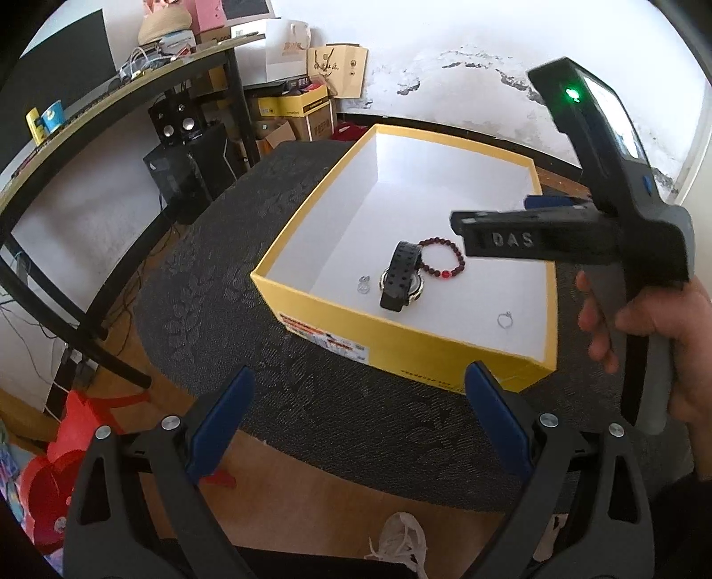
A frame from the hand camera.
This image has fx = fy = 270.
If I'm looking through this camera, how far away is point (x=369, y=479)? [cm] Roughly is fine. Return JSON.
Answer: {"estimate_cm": 20}
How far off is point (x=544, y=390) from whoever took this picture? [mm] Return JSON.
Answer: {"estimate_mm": 233}
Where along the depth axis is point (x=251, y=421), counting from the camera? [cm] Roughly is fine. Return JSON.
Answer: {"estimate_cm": 24}
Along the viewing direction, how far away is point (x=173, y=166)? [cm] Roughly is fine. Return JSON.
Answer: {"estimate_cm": 83}
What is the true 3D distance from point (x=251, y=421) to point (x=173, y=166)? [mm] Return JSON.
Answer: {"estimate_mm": 1061}
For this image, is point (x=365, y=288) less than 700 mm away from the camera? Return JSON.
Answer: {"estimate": true}
